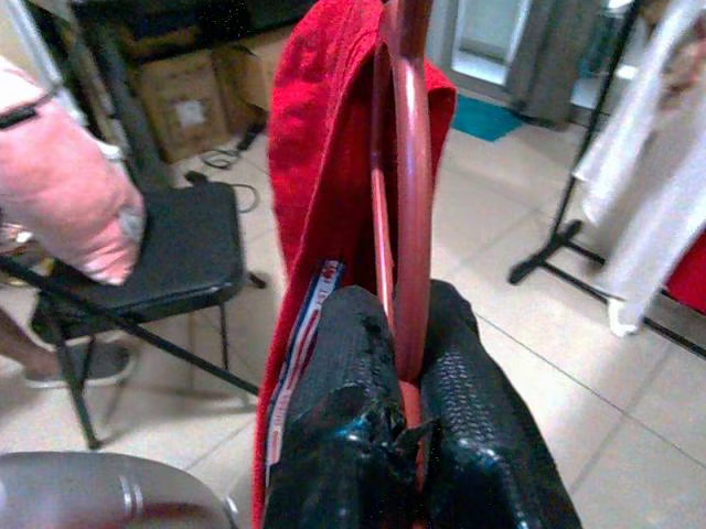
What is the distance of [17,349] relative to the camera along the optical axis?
101.5 cm

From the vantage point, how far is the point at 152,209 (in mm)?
1000

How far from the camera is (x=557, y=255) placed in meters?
1.291

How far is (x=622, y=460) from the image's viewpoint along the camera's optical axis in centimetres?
87.4

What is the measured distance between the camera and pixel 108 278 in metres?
0.822

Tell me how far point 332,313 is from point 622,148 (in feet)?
3.557

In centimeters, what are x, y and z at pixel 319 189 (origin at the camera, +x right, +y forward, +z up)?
(-1.1, 14.0, 2.2)

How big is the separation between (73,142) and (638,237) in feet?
3.795

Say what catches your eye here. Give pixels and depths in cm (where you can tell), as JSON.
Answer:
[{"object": "chair", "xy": [188, 248], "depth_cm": 89.6}, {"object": "hanger", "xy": [410, 166]}]

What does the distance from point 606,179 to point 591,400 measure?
497mm

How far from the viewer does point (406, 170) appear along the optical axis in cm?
7.0

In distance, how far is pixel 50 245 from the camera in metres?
0.744

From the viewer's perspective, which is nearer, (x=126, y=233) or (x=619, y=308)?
(x=126, y=233)

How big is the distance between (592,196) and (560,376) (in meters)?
0.429

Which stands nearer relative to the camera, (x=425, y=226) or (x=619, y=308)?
(x=425, y=226)

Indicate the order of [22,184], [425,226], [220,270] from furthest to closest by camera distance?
1. [220,270]
2. [22,184]
3. [425,226]

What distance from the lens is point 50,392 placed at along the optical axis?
1.085 metres

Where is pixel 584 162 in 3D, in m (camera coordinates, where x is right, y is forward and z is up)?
(0.553, 1.066, 0.234)
